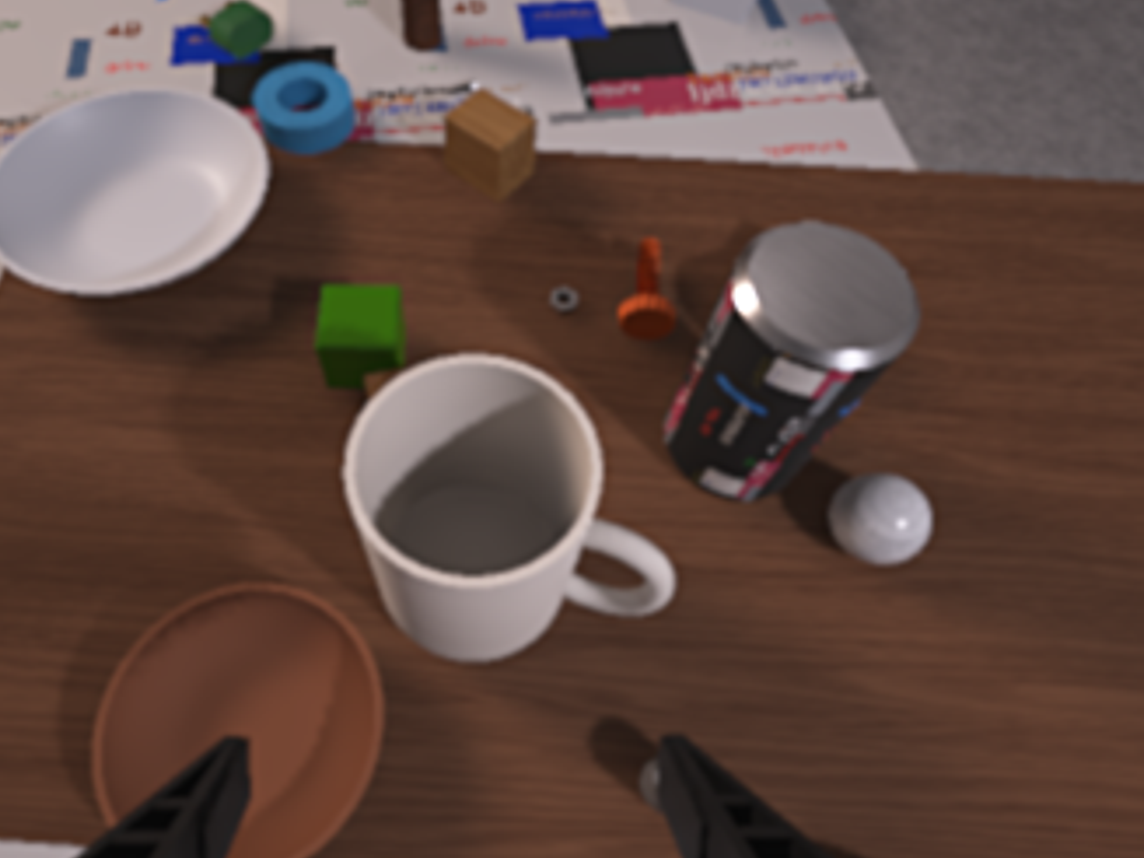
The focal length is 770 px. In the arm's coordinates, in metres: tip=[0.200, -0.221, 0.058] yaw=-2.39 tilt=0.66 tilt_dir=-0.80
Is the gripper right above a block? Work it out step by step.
Block: pixel (358, 334)
Spot straight below the gripper: (463, 802)
Offset right in the image ≈ -0.049 m
Offset up in the image ≈ 0.198 m
Image right, in the arm's axes = (cos(yaw), sin(yaw)) = (cos(-2.39), sin(-2.39)) = (-0.731, -0.683)
Image up, in the arm's axes = (-sin(yaw), cos(yaw)) = (0.683, -0.731)
Move = offset right × image right + offset up × image up = -0.049 × (-0.731, -0.683) + 0.198 × (0.683, -0.731) = (0.171, -0.111) m
Target = tip + move = (0.200, -0.221) + (0.171, -0.111) = (0.371, -0.332) m
Distance to move = √(0.171² + (-0.111)²) = 0.204 m
Lined up (within 0.02 m)? 0.204 ≥ 0.02, so no
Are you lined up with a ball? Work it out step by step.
Ball: pixel (879, 520)
Spot straight below the gripper: (463, 802)
Offset right in the image ≈ 0.176 m
Offset up in the image ≈ 0.104 m
Image right, in the arm's axes = (cos(yaw), sin(yaw)) = (cos(-2.39), sin(-2.39)) = (-0.731, -0.683)
Image up, in the arm's axes = (-sin(yaw), cos(yaw)) = (0.683, -0.731)
Move = offset right × image right + offset up × image up = 0.176 × (-0.731, -0.683) + 0.104 × (0.683, -0.731) = (-0.058, -0.196) m
Target = tip + move = (0.200, -0.221) + (-0.058, -0.196) = (0.142, -0.417) m
Distance to move = √((-0.058)² + (-0.196)²) = 0.204 m
Lined up (within 0.02 m)? 0.204 ≥ 0.02, so no
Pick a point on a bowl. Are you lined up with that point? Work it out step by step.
Bowl: pixel (264, 691)
Spot straight below the gripper: (463, 802)
Offset right in the image ≈ -0.082 m
Offset up in the image ≈ 0.043 m
Image right, in the arm's axes = (cos(yaw), sin(yaw)) = (cos(-2.39), sin(-2.39)) = (-0.731, -0.683)
Image up, in the arm's axes = (-sin(yaw), cos(yaw)) = (0.683, -0.731)
Move = offset right × image right + offset up × image up = -0.082 × (-0.731, -0.683) + 0.043 × (0.683, -0.731) = (0.089, 0.025) m
Target = tip + move = (0.200, -0.221) + (0.089, 0.025) = (0.289, -0.196) m
Distance to move = √(0.089² + 0.025²) = 0.092 m
Lined up (within 0.02 m)? 0.092 ≥ 0.02, so no
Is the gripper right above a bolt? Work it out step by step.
Bolt: pixel (648, 309)
Spot straight below the gripper: (463, 802)
Offset right in the image ≈ 0.094 m
Offset up in the image ≈ 0.221 m
Image right, in the arm's axes = (cos(yaw), sin(yaw)) = (cos(-2.39), sin(-2.39)) = (-0.731, -0.683)
Image up, in the arm's axes = (-sin(yaw), cos(yaw)) = (0.683, -0.731)
Move = offset right × image right + offset up × image up = 0.094 × (-0.731, -0.683) + 0.221 × (0.683, -0.731) = (0.082, -0.226) m
Target = tip + move = (0.200, -0.221) + (0.082, -0.226) = (0.282, -0.447) m
Distance to move = √(0.082² + (-0.226)²) = 0.240 m
Lined up (within 0.02 m)? 0.240 ≥ 0.02, so no
